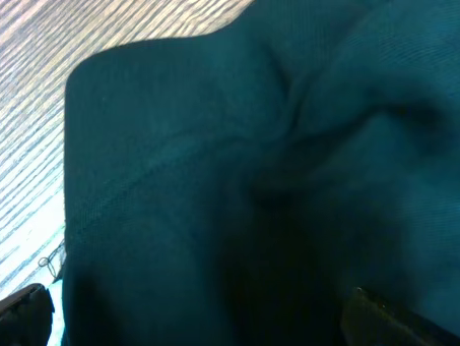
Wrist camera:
the black cloth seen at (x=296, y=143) approach depth from fingertips = 0.055 meters.
Up/down to aim the jaws at the black cloth (camera frame) = Up.
the black cloth L/R of the fingertips = Right.
